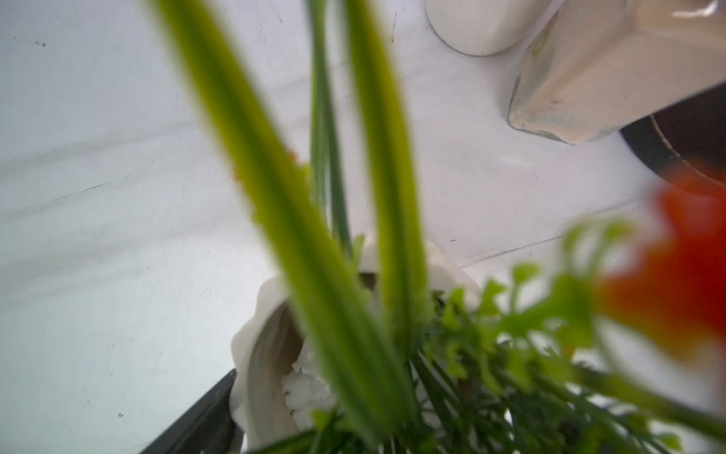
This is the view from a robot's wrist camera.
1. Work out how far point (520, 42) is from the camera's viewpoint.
~0.143 meters
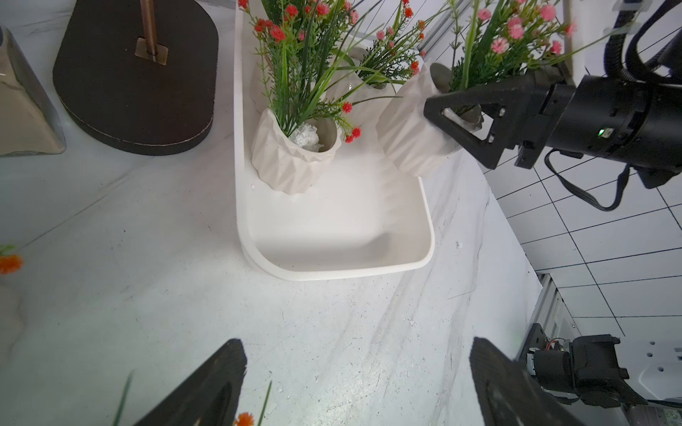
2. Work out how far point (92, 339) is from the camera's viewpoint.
~0.178 meters
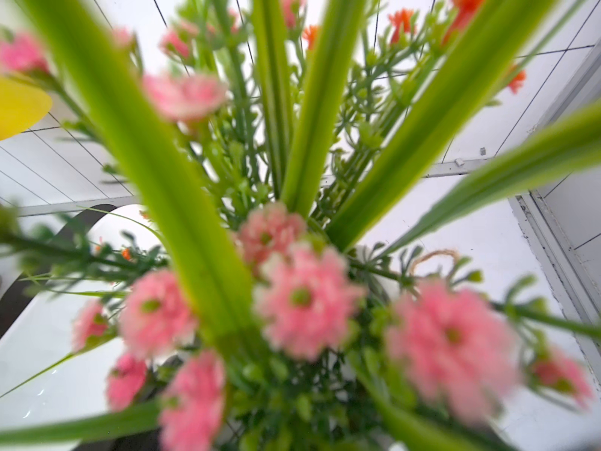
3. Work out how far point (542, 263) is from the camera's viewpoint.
~0.318 meters
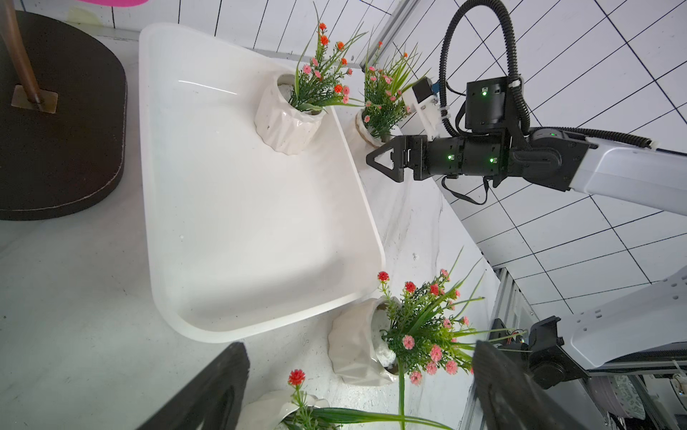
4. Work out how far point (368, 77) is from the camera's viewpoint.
~0.429 meters
